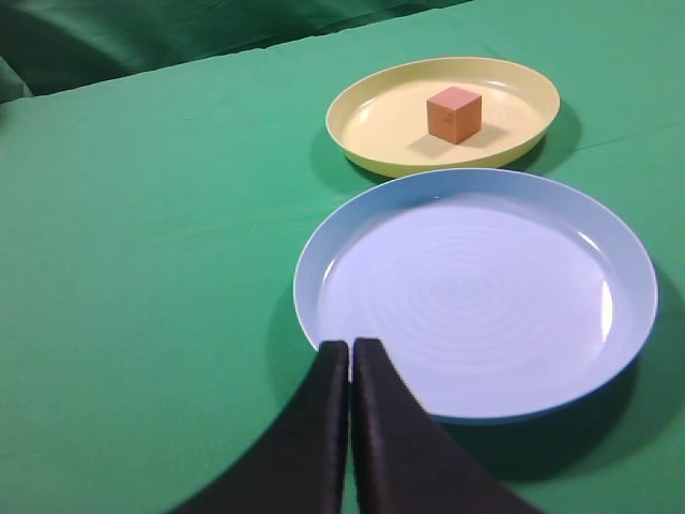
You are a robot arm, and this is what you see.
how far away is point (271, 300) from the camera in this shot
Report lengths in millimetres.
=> ~340 mm.
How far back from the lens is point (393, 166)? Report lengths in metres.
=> ~0.403 m.
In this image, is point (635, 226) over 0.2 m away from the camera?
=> Yes.
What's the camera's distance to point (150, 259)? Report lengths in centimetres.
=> ~39.2 cm.
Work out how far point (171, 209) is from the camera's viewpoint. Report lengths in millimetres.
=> ~439 mm.
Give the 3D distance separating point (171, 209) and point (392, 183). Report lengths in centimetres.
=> ~19.0 cm.
